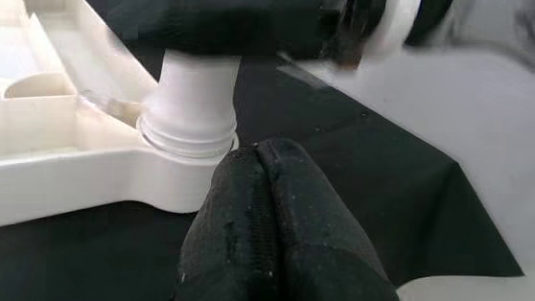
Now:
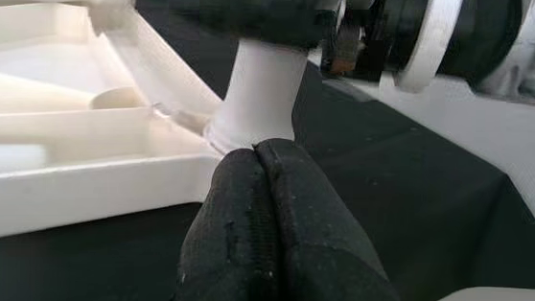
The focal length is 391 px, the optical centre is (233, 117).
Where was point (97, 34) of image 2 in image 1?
[29, 16]
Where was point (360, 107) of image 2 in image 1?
[313, 95]
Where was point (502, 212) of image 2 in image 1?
[449, 198]
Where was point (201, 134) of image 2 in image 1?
[134, 125]
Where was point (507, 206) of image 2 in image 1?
[454, 192]
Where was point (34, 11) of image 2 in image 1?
out of view
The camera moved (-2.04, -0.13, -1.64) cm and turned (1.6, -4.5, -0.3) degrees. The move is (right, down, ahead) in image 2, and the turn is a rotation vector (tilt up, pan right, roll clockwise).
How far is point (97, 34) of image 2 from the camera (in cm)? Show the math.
Match in image 1: (29, 16)
Lens distortion: small
With the camera's turn undone = (29, 16) rotated by (-1.6, 4.5, 0.3) degrees = (68, 30)
Shift in x = 68 − 97 = -29 px
Pixels from centre = 68 − 233 = -165 px
Depth = (focal length × move right − pixels from centre × move ahead) / shift = (391 × (-2.04) − (-165) × (-1.64)) / (-29) = (-797.64 − 270.6) / (-29) = -1068.24 / (-29) = 36.8 cm
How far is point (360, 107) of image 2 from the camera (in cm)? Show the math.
Match in image 1: (313, 95)
Lens distortion: small
With the camera's turn undone = (313, 95) rotated by (-1.6, 4.5, 0.3) degrees = (346, 106)
Shift in x = 346 − 360 = -14 px
Pixels from centre = 346 − 233 = 113 px
Depth = (focal length × move right − pixels from centre × move ahead) / shift = (391 × (-2.04) − 113 × (-1.64)) / (-14) = (-797.64 − (-185.32)) / (-14) = -612.32 / (-14) = 43.7 cm
